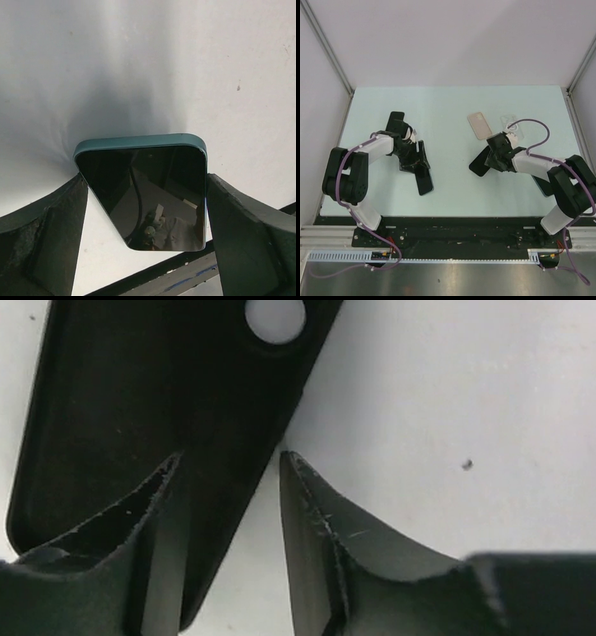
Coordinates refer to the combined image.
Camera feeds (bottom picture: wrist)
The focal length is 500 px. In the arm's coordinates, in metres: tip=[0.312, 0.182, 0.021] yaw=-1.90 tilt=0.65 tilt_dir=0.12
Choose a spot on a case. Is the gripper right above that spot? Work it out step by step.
Case: at (169, 340)
Where the gripper would land: (239, 458)
Error right in the picture ≈ -0.021 m
Error up in the picture ≈ 0.035 m
Picture right, in the arm's axes = (cos(yaw), sin(yaw)) = (cos(-1.90), sin(-1.90)) = (-0.323, -0.946)
Picture up, in the arm's axes = (-sin(yaw), cos(yaw)) = (0.946, -0.323)
Move = error right × picture right + error up × picture up = -0.021 × (-0.323, -0.946) + 0.035 × (0.946, -0.323) = (0.040, 0.009) m
Goal = tip + move = (0.312, 0.182) + (0.040, 0.009) = (0.352, 0.191) m
Length of the move = √(0.040² + 0.009²) = 0.041 m
Lined up (within 0.02 m)? 0.041 ≥ 0.02, so no
